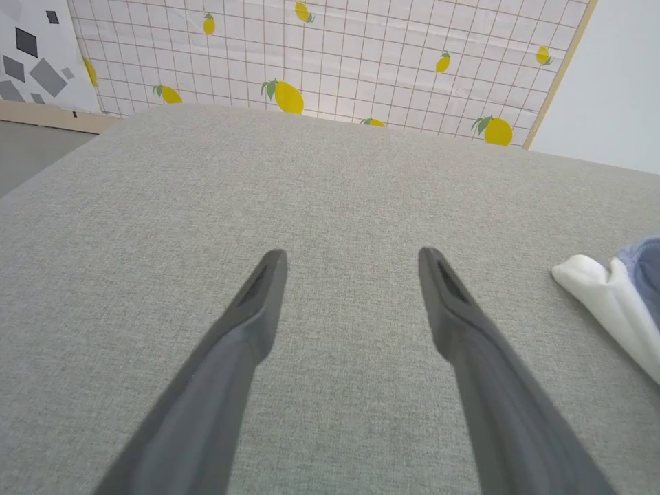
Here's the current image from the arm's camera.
<question>What's the camera's distance to point [122, 107]? Measure in cm. Just the number.</question>
<answer>97.8</answer>
<question>What's the distance to point [646, 146] from the camera position? Measure in cm. Just the number.</question>
<answer>100.0</answer>
<question>Which is the more faraway one, point [1, 317] or point [455, 333]?</question>
<answer>point [1, 317]</answer>
<question>Determine whether point [271, 451] or point [137, 342] is closer to the camera.</question>
<answer>point [271, 451]</answer>
<question>Estimate, in the real 3D scene, the distance from point [1, 317] to point [122, 107]. Measure in cm. Just the number.</question>
<answer>100.0</answer>
<question>At what distance from the camera does point [493, 392] appear? Measure in cm. Just the number.</question>
<answer>6.3</answer>
